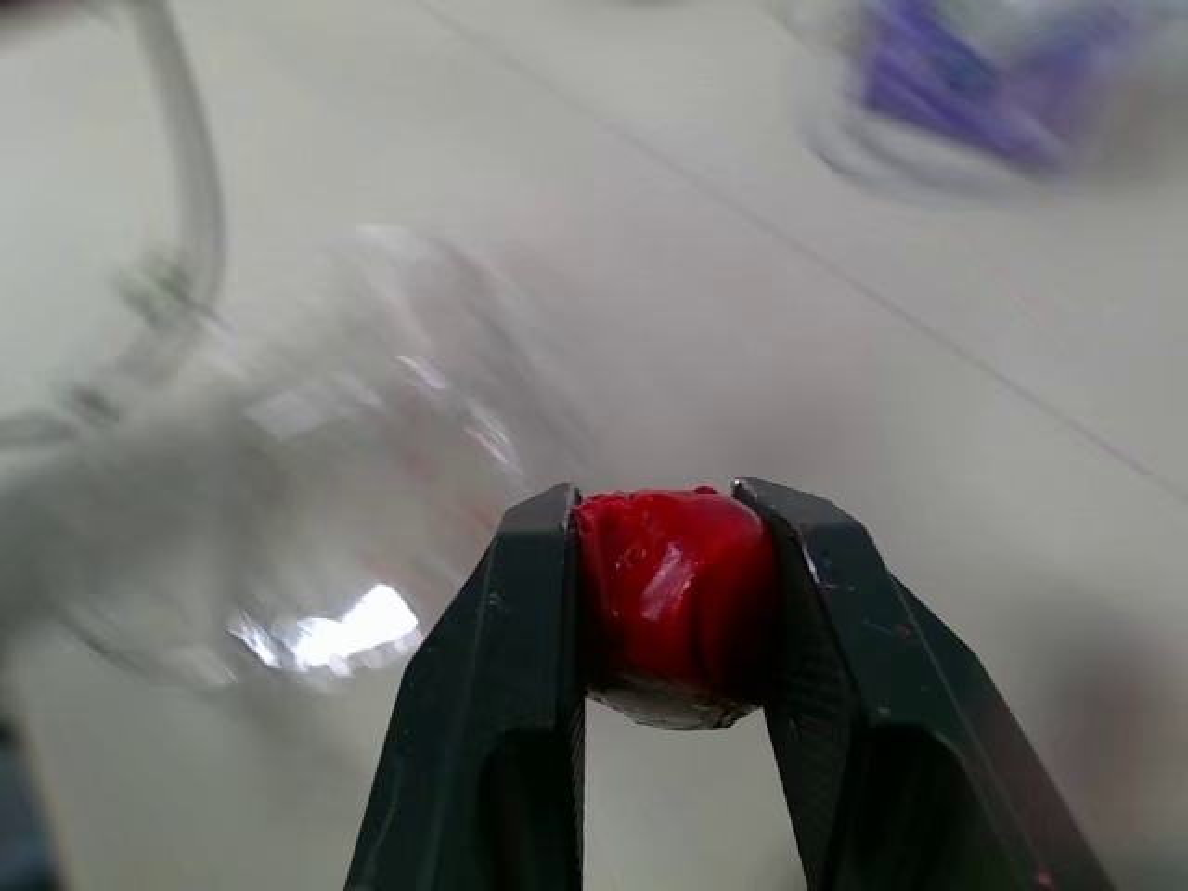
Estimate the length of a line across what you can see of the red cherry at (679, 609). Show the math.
True span ≈ 2.7 cm
Edges: (673, 490), (686, 727)
Span in pixels = √((686 - 673)² + (727 - 490)²) = 237 px
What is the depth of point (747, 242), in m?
0.360
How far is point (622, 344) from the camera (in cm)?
33.0
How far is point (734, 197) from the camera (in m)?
0.378
